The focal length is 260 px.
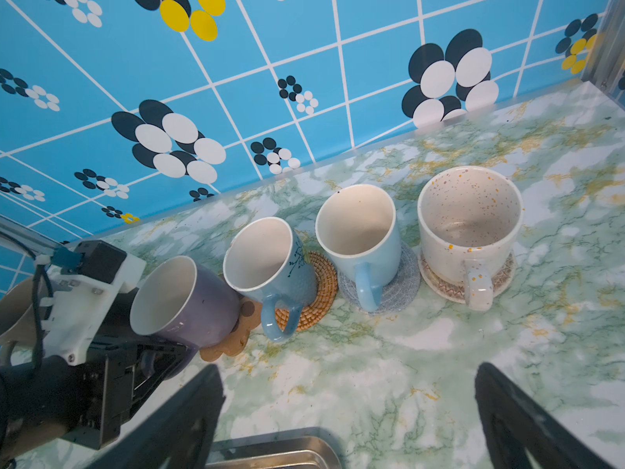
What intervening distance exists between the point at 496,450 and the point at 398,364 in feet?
0.679

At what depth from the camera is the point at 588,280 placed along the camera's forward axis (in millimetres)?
233

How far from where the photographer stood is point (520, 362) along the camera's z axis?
0.228 meters

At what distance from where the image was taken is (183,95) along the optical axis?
1.470ft

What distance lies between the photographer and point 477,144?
0.370 m

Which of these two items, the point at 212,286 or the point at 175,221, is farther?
the point at 175,221

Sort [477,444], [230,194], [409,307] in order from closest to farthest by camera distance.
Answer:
[477,444] → [409,307] → [230,194]

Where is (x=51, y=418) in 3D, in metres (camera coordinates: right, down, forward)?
(-0.182, 0.121, 0.217)

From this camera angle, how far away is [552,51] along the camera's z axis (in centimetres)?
35.4

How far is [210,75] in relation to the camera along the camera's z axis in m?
0.421

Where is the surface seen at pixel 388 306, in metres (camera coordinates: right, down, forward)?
(0.092, 0.080, 0.302)

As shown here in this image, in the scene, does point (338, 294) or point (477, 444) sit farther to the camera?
point (338, 294)

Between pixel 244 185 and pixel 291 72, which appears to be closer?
pixel 291 72

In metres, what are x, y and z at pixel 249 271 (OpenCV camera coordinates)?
(-0.070, 0.040, 0.317)

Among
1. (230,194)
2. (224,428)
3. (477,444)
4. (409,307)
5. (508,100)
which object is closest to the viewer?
(477,444)

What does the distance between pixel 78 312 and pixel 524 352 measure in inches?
15.62

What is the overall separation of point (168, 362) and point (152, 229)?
0.361 m

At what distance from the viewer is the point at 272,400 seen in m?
0.313

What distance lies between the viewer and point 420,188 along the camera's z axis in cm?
37.2

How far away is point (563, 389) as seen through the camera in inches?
8.12

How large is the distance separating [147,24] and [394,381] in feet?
1.705

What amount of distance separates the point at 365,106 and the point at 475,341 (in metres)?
0.374

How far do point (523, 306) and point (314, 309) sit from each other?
235mm
